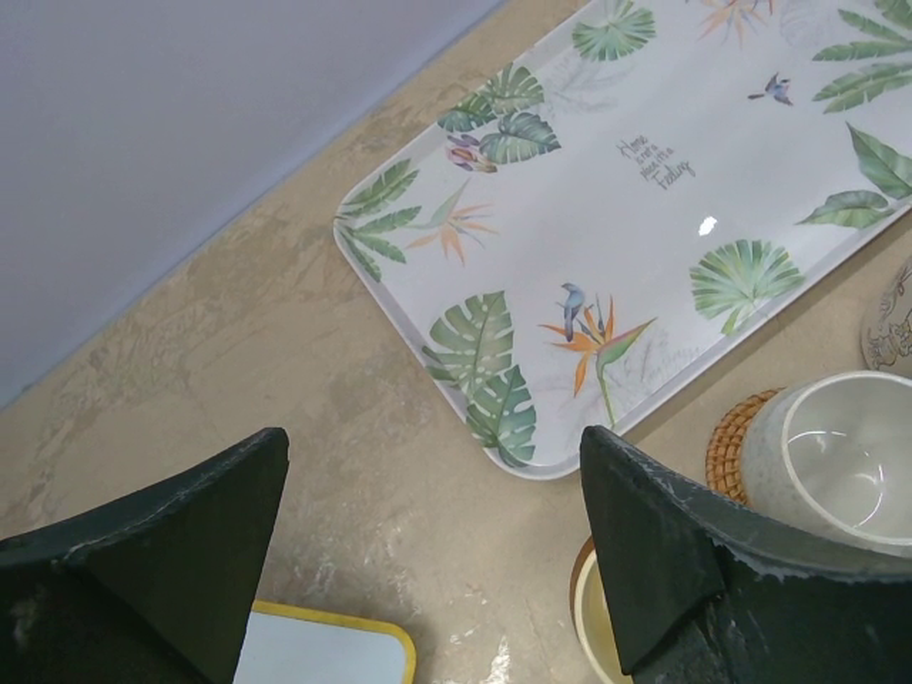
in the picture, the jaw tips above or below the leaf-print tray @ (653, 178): below
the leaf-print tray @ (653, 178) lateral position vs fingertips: 15.4 cm to the right
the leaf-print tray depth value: 41.8 cm
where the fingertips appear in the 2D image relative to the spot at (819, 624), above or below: above
